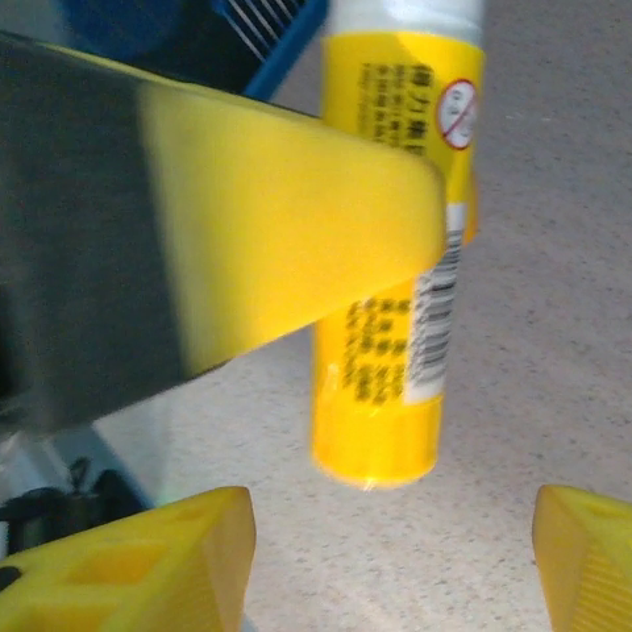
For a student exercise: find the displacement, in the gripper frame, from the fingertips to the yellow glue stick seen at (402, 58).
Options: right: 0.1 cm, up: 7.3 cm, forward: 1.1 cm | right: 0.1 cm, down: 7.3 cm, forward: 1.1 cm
right: 0.1 cm, up: 7.3 cm, forward: 1.1 cm
